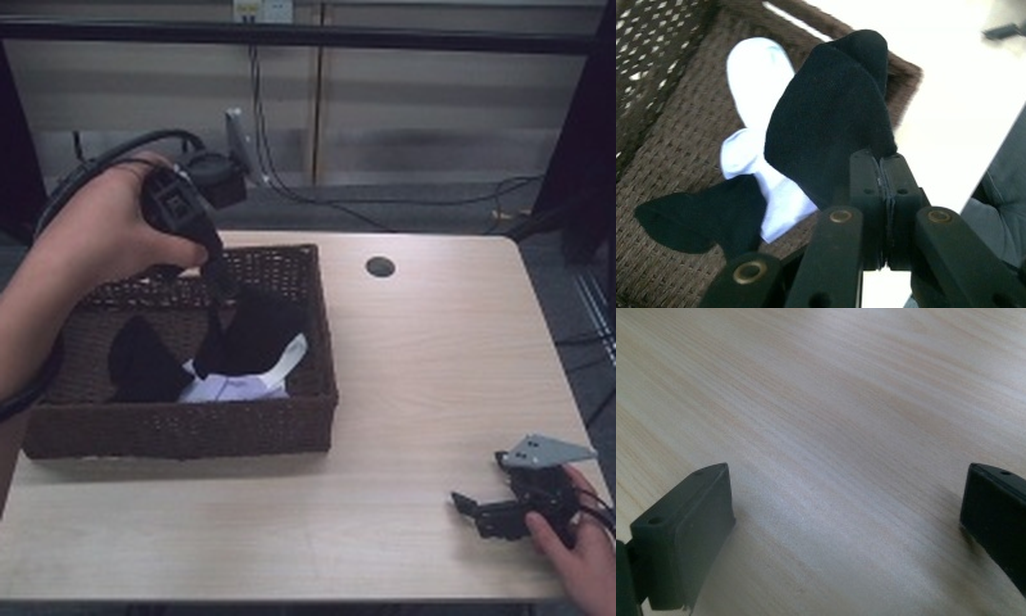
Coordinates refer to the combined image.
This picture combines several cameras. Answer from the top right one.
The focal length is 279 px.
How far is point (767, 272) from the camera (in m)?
0.055
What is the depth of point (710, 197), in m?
0.306
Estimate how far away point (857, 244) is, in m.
0.061
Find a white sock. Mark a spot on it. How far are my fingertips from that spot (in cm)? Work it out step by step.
Where the fingertips would meet: pixel (871, 172), depth ≈ 11.4 cm
White sock: pixel (755, 97), depth ≈ 34.5 cm
Forward = object depth - fingertip depth = 34.5 - 11.4 = 23.1 cm
Right of the fingertips ≈ -12.4 cm
Down from the fingertips ≈ -7.9 cm
Straight-line distance = sqrt(forward^2 + right^2 + down^2) = sqrt(23.1^2 + (-12.4)^2 + (-7.9)^2) = 27.4 cm
